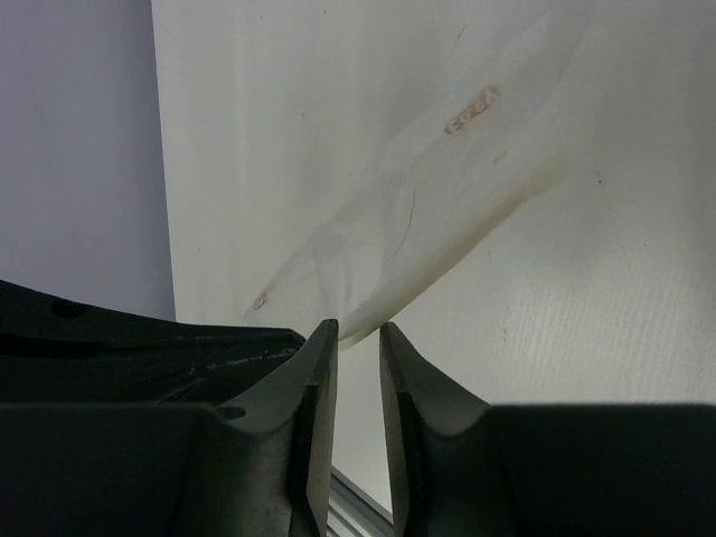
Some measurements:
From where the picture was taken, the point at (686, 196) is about 20.1cm away.
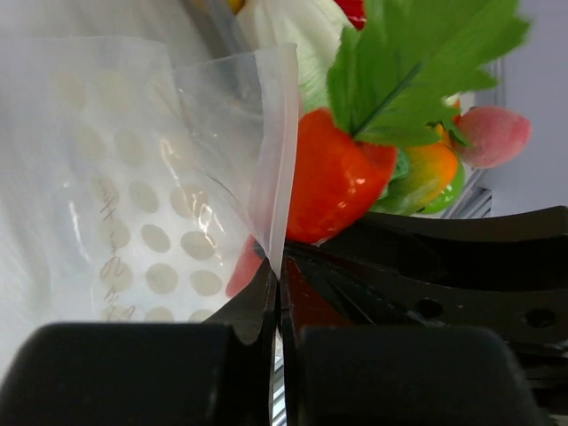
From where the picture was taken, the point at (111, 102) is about 22.8cm away.
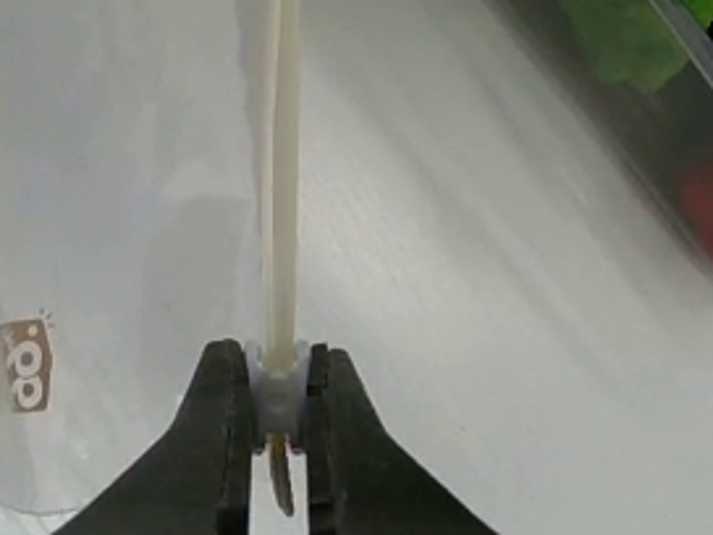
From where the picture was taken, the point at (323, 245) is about 33.4cm away.
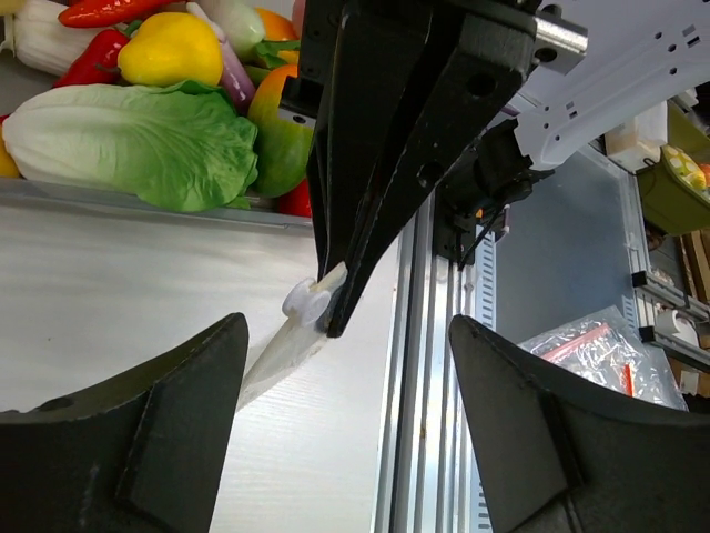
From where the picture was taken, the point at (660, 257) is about 203.8cm away.
